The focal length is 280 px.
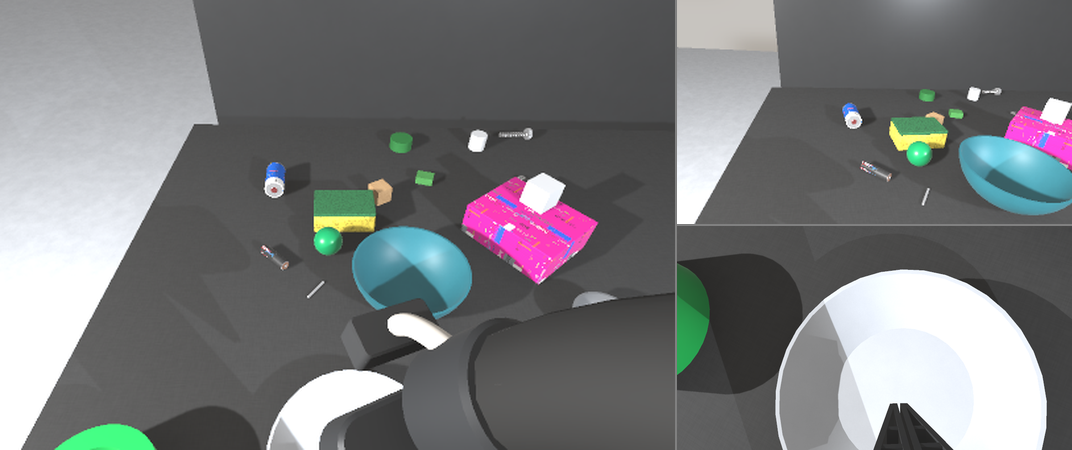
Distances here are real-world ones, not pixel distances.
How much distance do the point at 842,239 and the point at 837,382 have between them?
0.119 metres

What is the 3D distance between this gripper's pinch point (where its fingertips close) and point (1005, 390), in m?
0.108

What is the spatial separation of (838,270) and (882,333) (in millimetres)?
67

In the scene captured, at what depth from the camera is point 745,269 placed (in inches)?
9.63

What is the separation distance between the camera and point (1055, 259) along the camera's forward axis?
20.1 centimetres

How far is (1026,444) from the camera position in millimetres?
164

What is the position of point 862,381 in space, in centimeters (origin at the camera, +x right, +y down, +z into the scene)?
(-0.9, 3.2, 20.5)

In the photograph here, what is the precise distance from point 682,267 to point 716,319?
0.174ft

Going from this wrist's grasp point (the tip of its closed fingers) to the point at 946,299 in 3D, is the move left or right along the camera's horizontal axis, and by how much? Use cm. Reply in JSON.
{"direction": "right", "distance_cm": 4.1}

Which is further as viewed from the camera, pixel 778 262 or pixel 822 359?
pixel 778 262

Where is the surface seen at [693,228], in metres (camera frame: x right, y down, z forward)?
(-0.172, -0.104, 0.263)

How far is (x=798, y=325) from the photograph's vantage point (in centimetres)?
22.6

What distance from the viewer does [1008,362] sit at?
0.178 meters

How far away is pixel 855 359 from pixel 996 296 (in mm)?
115

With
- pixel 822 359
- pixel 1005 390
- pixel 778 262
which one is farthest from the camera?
pixel 778 262

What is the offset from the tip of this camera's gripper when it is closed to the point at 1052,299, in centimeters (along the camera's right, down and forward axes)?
(11.8, -5.6, 9.4)

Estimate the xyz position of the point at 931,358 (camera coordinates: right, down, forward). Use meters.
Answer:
(0.041, 0.015, 0.199)

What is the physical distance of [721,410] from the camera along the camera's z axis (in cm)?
22.4

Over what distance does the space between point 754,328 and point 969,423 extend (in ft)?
0.605

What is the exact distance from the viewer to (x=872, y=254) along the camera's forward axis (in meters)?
0.227

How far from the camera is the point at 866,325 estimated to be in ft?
0.683

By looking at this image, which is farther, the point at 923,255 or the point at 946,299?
the point at 923,255

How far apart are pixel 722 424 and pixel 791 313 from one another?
0.105 m

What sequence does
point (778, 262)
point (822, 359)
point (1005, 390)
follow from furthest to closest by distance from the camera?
point (778, 262) > point (822, 359) > point (1005, 390)

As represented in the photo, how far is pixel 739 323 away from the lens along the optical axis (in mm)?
236
